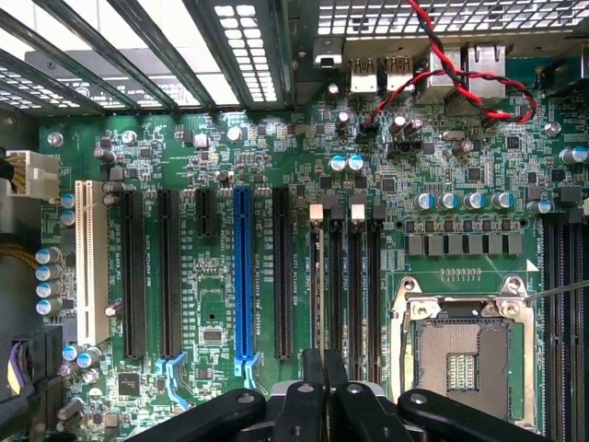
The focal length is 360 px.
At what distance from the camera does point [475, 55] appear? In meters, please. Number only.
0.163

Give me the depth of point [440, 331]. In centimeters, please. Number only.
19.3

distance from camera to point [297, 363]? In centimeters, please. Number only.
19.7

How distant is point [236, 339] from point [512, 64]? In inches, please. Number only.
7.9

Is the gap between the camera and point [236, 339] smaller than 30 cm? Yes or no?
Yes

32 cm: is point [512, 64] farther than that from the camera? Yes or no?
No

